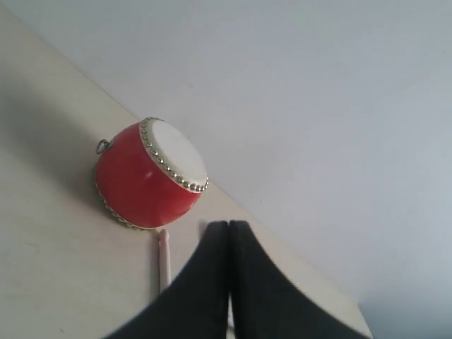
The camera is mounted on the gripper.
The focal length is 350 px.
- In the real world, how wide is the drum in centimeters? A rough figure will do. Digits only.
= 14
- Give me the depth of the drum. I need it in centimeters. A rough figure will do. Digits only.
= 40
